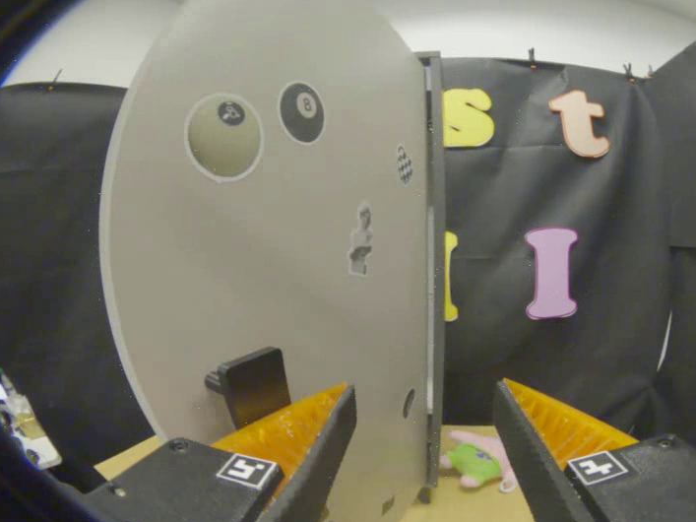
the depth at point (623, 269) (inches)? Approx. 28.0 inches
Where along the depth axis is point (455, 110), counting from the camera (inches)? Approx. 34.6 inches
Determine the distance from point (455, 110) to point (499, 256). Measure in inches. Approx. 21.6 inches
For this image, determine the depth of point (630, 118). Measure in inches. Approx. 25.3 inches
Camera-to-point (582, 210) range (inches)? Approx. 29.6 inches
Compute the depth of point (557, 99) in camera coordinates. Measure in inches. Approx. 29.1 inches
